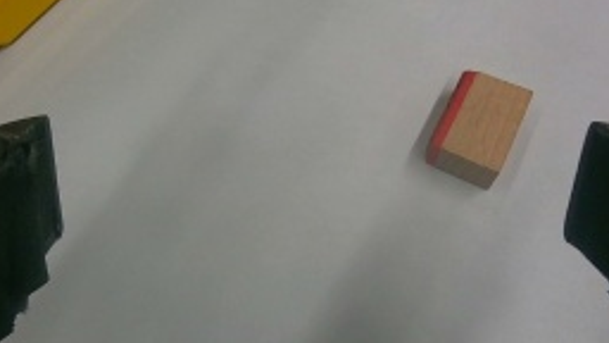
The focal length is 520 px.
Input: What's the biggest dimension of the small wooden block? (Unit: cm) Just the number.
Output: 3.8
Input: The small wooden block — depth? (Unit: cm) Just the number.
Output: 18.0
